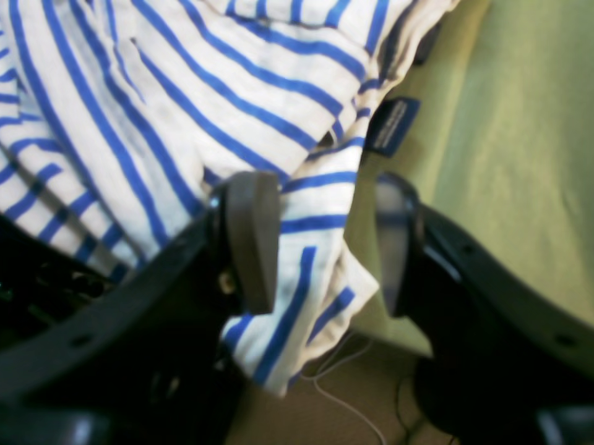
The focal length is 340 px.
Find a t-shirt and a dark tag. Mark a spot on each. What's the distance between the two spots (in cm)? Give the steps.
T-shirt: at (306, 259), depth ≈ 14.1 cm
Dark tag: at (392, 125), depth ≈ 17.1 cm
Gap across the image ≈ 7.7 cm
Depth gap = 17.1 - 14.1 = 3.0 cm
Straight-line distance = √(gap across the image² + depth gap²) = √(7.7² + 3.0²) = 8.3 cm
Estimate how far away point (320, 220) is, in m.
0.14
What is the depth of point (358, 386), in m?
0.83
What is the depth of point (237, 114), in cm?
15.0
